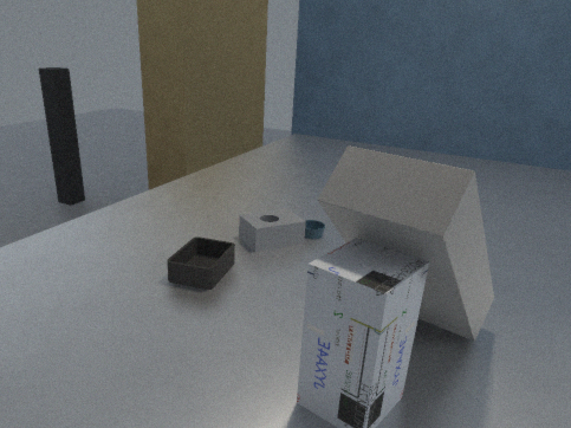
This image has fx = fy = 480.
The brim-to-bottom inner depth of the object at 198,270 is 2 centimeters.
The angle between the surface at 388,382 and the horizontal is 90°.
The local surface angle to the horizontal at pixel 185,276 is 90°.
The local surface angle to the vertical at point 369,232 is 45°.
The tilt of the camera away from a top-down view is 70°.
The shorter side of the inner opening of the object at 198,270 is 5 centimeters.
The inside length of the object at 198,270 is 7 centimeters.
